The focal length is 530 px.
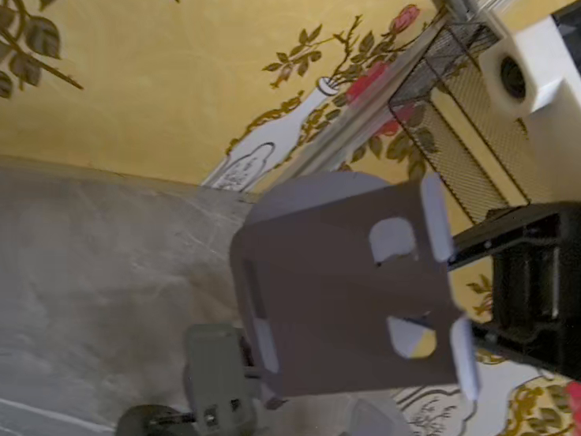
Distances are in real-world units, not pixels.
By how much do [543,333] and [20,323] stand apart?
345mm

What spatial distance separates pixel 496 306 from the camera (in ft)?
0.70

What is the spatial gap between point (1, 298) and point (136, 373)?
0.11m

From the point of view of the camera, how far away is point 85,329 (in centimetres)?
42.1

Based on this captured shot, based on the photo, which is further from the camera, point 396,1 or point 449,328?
point 396,1

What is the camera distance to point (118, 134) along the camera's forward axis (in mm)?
576

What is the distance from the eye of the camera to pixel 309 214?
0.543 feet

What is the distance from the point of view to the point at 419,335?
162 millimetres

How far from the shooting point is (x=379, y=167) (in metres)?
0.84

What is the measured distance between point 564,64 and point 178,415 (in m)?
0.34

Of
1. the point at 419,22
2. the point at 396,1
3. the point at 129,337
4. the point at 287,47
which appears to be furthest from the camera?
the point at 419,22

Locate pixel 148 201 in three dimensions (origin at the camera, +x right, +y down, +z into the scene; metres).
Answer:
(-0.156, -0.014, 0.603)

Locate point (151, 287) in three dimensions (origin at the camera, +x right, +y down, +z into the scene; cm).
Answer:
(-13.2, 6.4, 51.3)

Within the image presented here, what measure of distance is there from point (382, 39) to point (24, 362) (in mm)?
564

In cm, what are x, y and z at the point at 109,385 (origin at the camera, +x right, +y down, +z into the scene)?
(-13.7, 12.1, 40.1)

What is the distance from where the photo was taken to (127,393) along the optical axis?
40.9 cm

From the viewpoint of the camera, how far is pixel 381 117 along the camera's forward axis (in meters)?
0.83

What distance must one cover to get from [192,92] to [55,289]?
0.26m

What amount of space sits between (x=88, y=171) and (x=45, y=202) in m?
0.10

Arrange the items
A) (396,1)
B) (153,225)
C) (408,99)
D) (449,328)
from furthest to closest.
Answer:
(408,99)
(396,1)
(153,225)
(449,328)

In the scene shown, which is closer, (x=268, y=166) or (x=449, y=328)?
(x=449, y=328)

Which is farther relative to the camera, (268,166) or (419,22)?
(268,166)

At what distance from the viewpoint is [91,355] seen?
1.345 feet
